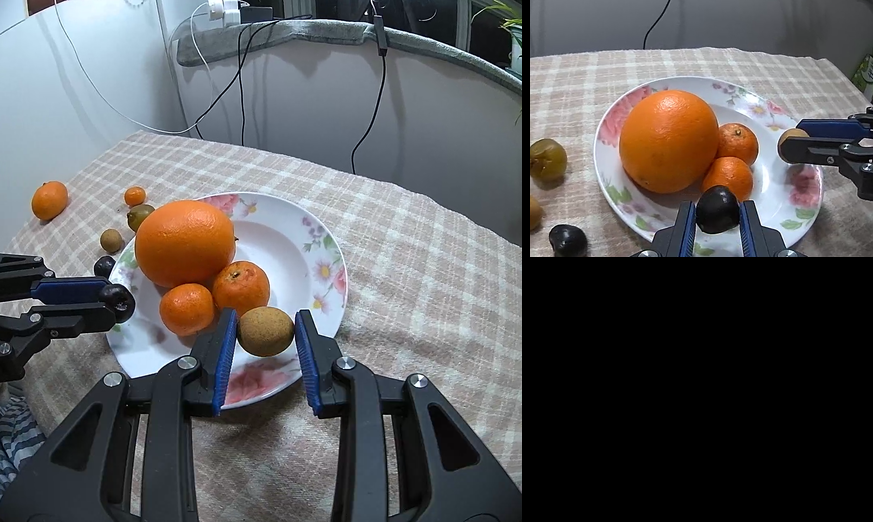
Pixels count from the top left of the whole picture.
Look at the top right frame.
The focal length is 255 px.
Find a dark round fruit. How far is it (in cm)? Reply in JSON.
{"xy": [717, 210], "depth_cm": 11.7}
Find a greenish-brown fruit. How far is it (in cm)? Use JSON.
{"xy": [545, 159], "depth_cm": 14.8}
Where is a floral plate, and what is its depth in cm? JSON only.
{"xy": [805, 194], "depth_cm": 18.4}
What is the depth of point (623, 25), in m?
0.425
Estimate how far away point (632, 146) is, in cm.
14.6
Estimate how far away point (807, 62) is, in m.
0.449
